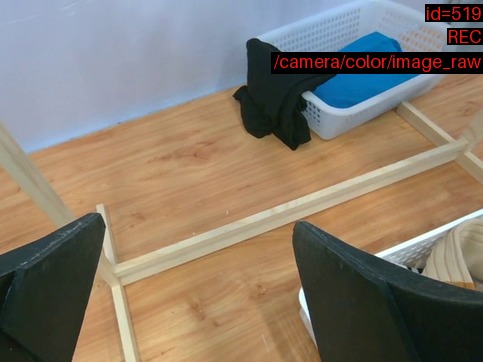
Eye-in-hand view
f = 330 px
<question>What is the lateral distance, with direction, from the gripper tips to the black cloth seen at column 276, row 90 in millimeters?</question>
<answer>Right 122mm</answer>
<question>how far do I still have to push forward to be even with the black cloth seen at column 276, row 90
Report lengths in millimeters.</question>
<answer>About 387mm</answer>
